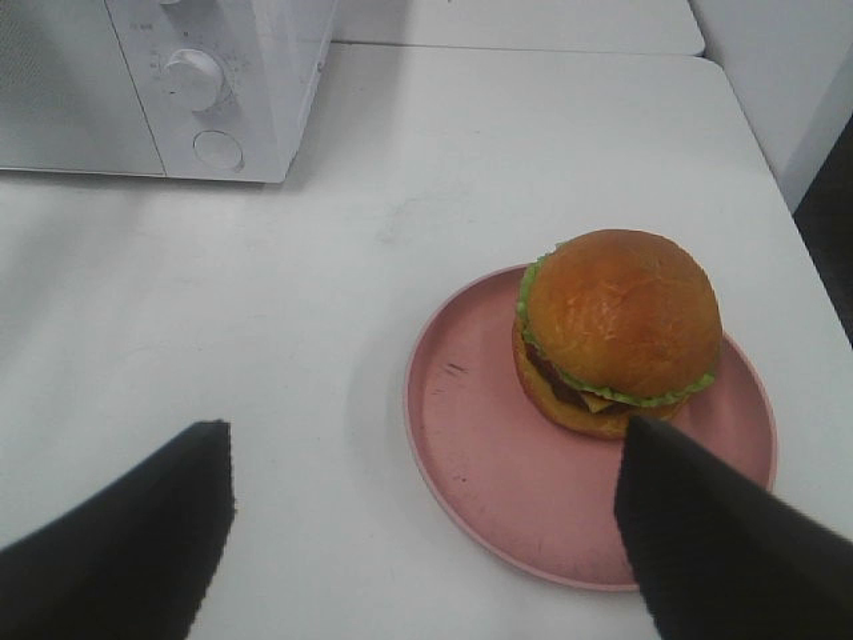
I need the approach-axis distance from the fingertips to the burger at [620, 327]. Give it in inches. Digits only.
7.2
Along the gripper's pointing direction, how far is the fingertip plane from the pink plate at [493, 467], in inches? Digits only.
8.3
I need to line up with the burger at [620, 327]. How far sideways, in inches? Digits only. Count right as positive.
+3.7
Relative to where the hand is now, is the pink plate at [493, 467] left or right?
right
